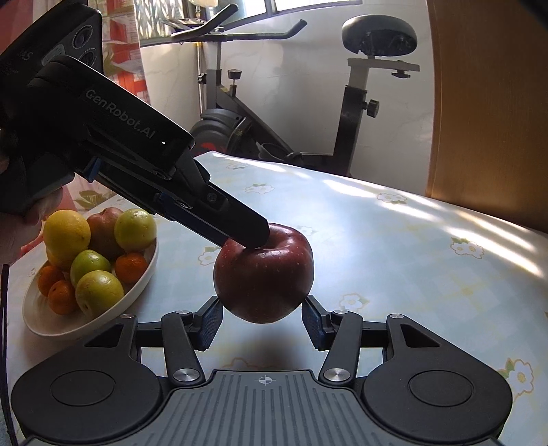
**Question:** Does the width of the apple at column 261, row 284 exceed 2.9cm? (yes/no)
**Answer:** yes

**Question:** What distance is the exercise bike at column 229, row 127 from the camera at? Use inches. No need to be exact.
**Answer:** around 37in

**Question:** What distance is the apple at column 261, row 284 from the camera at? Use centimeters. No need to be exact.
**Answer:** around 11cm

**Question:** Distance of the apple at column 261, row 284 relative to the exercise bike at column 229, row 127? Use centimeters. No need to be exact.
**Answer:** around 95cm

